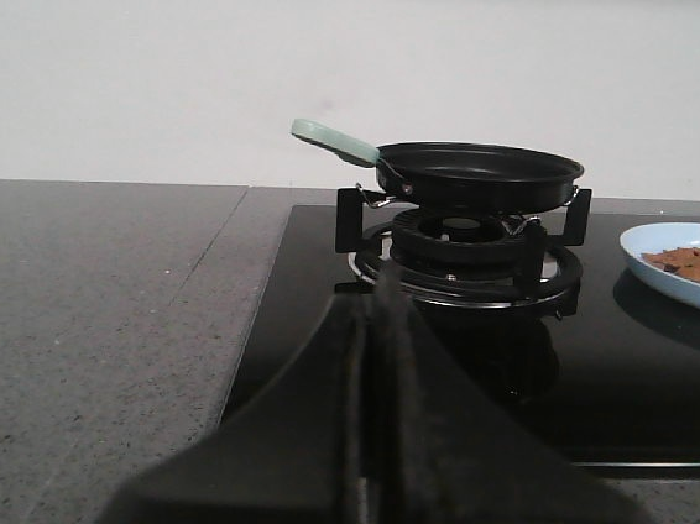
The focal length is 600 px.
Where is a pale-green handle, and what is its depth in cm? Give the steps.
Position in the image: (353, 150)
Opposite edges: (292, 125), (377, 160)
Size in pixels = √((377 − 292)² + (160 − 125)²) = 92 px
Physical size ≈ 6.2 cm
Depth = focal length × physical size ÷ size in pixels = 600 × 6.2 ÷ 92 = 40.4 cm
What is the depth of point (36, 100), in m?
0.70
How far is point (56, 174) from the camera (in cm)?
72.7
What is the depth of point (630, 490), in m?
0.25
